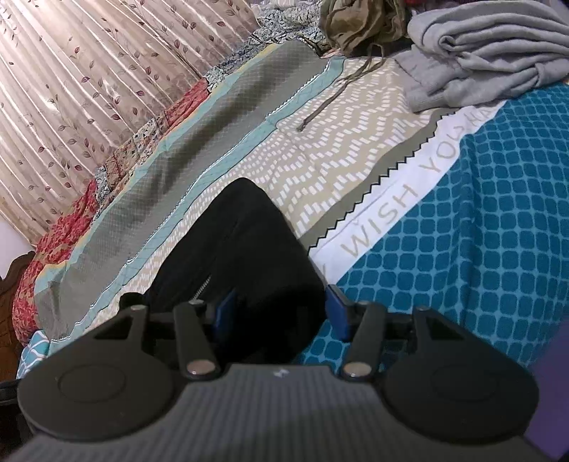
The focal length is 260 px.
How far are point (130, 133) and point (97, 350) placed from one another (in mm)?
1467

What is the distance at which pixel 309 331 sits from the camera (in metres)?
0.144

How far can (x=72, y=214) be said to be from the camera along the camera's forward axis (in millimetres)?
1026

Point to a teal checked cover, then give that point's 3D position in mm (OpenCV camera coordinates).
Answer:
(462, 231), at (100, 2, 122)

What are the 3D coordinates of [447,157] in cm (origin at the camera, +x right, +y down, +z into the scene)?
(12.6, -5.4, 16.7)

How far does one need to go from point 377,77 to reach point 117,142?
1.351m

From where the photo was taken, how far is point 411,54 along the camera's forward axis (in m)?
0.267

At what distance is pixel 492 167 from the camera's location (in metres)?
0.132

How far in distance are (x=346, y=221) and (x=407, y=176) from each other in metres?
0.060

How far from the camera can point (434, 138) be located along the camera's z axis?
18.8 cm

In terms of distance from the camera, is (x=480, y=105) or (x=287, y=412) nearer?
(x=287, y=412)

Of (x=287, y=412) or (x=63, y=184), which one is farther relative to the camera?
(x=63, y=184)

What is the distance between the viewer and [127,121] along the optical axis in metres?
1.158

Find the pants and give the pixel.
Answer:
(242, 245)

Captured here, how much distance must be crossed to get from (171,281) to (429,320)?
0.234 m

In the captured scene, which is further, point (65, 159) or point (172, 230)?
point (65, 159)

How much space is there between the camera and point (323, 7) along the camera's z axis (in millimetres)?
376

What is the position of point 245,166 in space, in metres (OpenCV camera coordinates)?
(-0.058, -0.101, 0.424)

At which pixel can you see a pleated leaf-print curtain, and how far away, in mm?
[89,71], 926 mm

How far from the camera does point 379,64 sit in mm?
333
